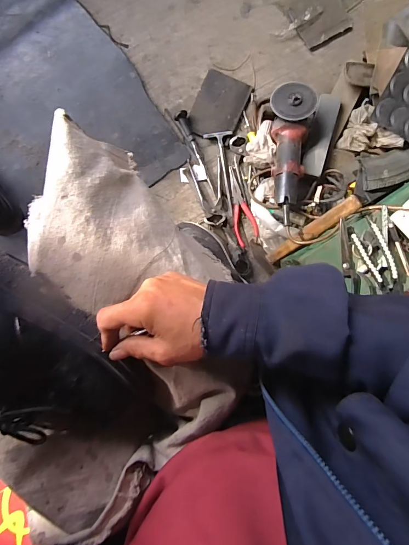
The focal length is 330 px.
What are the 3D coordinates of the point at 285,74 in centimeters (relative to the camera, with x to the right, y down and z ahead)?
(18.5, -45.2, 74.9)

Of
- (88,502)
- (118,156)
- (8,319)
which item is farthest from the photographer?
(118,156)

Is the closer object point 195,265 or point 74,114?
point 195,265

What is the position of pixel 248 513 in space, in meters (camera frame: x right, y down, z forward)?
(0.030, 0.166, 0.226)

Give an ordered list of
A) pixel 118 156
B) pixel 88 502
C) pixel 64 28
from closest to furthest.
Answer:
pixel 88 502, pixel 118 156, pixel 64 28

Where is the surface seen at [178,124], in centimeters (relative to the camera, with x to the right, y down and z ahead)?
(-5.8, -32.8, 72.9)

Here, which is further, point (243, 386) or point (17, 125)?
point (17, 125)

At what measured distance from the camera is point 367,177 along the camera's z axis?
0.668 m

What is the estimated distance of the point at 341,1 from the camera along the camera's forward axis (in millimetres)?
727

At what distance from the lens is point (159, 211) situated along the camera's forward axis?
1.387ft

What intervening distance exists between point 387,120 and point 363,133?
0.049 meters

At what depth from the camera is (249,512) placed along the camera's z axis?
0.227 m

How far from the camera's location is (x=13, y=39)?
707 mm

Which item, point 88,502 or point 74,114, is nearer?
point 88,502

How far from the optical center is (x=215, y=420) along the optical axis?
359mm

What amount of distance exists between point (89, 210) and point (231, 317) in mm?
192

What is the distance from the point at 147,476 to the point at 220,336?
8.10 inches

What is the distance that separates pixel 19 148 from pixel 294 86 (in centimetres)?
59.3

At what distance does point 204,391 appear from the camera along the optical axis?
0.354 meters

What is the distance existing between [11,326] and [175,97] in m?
0.628

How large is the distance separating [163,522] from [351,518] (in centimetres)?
18.0

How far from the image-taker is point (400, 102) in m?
0.681

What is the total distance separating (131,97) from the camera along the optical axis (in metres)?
0.729
